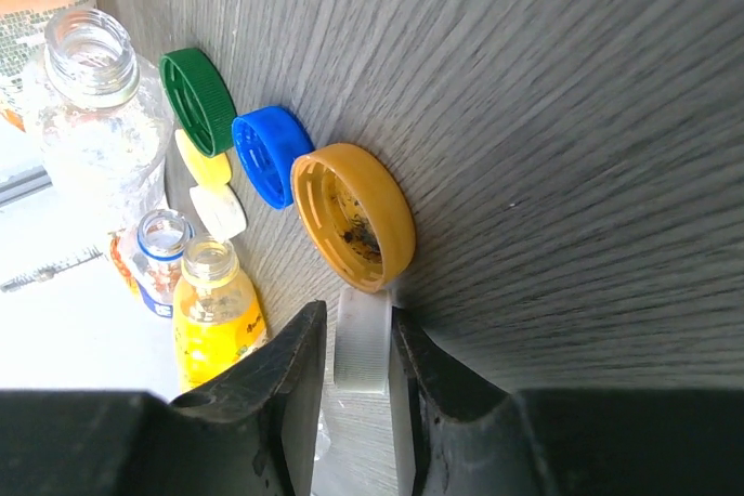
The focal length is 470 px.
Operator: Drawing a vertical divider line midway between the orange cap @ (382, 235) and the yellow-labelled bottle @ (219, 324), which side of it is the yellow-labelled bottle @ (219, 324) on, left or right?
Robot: left
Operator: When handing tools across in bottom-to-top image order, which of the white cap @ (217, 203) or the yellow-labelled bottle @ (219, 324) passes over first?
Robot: the yellow-labelled bottle
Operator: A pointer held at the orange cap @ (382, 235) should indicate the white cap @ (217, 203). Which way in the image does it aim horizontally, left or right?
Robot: left
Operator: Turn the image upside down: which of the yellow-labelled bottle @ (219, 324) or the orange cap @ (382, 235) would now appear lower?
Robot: the orange cap
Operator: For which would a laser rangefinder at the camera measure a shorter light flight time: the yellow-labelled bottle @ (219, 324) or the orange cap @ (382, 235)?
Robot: the orange cap
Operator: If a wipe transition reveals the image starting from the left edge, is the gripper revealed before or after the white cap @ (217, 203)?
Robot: after
